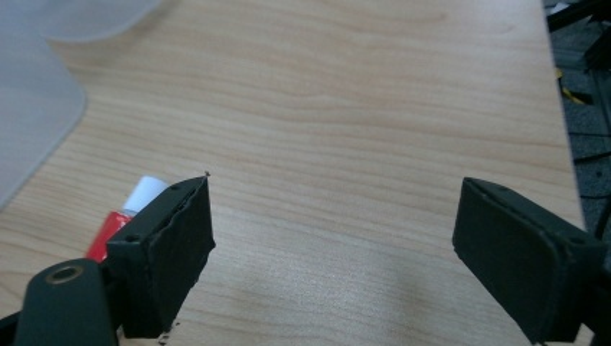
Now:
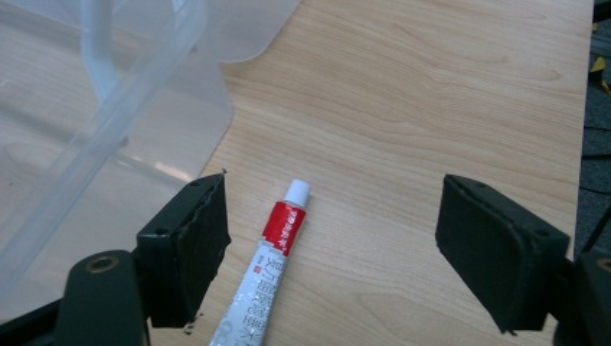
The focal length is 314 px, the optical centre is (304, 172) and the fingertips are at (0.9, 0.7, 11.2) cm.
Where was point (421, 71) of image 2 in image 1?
[340, 37]
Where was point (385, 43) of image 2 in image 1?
[294, 14]
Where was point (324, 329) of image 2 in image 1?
out of view
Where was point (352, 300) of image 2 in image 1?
out of view
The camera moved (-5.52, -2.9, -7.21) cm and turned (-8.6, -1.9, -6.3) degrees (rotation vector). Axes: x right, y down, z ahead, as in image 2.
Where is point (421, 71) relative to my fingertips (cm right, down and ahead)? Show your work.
Match in image 1: (340, 37)
Lens distortion: small
With the camera's turn undone = (340, 37) rotated by (8.6, 1.9, 6.3) degrees = (373, -18)
Parallax in y = -18 - 71 = -89 px
Pixels from centre = -18 - 172 = -190 px
Depth = (focal length × move down - pixels from centre × move ahead) / parallax = (314 × (-2.9) - (-190) × (-7.21)) / (-89) = (-910.6 - 1369.9) / (-89) = -2280.5 / (-89) = 25.6 cm
Right of the camera = (x - centre x) × depth / focal length = (421 - 304) × 25.6 / 314 = 9.5 cm
Down from the camera = (y - centre y) × depth / focal length = (71 - 172) × 25.6 / 314 = -8.2 cm
Offset = (right, down, depth) - fingertips = (9.5, -8.2, 25.6) - (0.9, 0.7, 11.2) = (8.6, -8.9, 14.4) cm
Between the fingers? no
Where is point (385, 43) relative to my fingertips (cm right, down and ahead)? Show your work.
Match in image 1: (294, 14)
Lens distortion: small
With the camera's turn undone = (294, 14) rotated by (8.6, 1.9, 6.3) degrees = (326, -50)
Parallax in y = -50 - 43 = -93 px
Pixels from centre = -50 - 172 = -222 px
Depth = (focal length × move down - pixels from centre × move ahead) / parallax = (314 × (-2.9) - (-222) × (-7.21)) / (-93) = (-910.6 - 1600.62) / (-93) = -2511.22 / (-93) = 27.0 cm
Right of the camera = (x - centre x) × depth / focal length = (385 - 304) × 27.0 / 314 = 7.0 cm
Down from the camera = (y - centre y) × depth / focal length = (43 - 172) × 27.0 / 314 = -11.1 cm
Offset = (right, down, depth) - fingertips = (7.0, -11.1, 27.0) - (0.9, 0.7, 11.2) = (6.1, -11.8, 15.8) cm
Between the fingers? no
